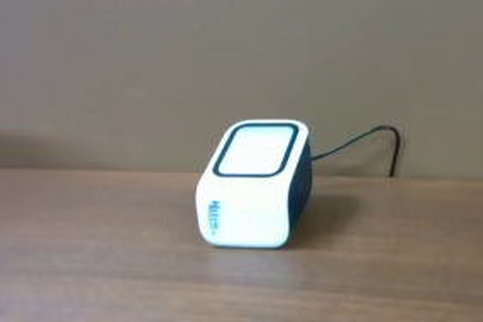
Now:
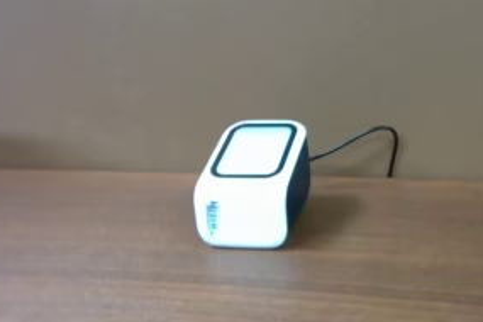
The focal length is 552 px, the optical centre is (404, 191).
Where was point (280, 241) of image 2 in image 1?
[282, 241]
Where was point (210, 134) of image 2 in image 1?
[212, 135]
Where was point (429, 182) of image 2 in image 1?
[431, 182]
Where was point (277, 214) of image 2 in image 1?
[278, 214]
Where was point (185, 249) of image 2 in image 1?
[187, 249]
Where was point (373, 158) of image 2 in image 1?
[375, 157]
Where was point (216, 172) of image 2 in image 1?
[218, 171]
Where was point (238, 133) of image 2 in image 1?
[239, 132]
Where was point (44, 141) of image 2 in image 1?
[46, 141]
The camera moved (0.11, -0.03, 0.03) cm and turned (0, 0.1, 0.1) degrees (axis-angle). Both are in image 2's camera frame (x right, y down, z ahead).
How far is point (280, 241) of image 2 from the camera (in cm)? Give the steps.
In image 1: (282, 241)
Lens distortion: small
Without the rotation = (282, 241) rotated by (0, -0.1, -0.1) degrees = (281, 241)
Disparity in x = 281 - 280 = 1 px, too small to triangulate
Estimated depth ≈ 50.7 cm
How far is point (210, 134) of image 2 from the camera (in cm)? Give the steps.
In image 1: (212, 135)
Lens distortion: small
Without the rotation = (212, 135) rotated by (0, -0.1, -0.1) degrees = (211, 135)
Disparity in x = 211 - 210 = 1 px, too small to triangulate
Estimated depth ≈ 67.0 cm
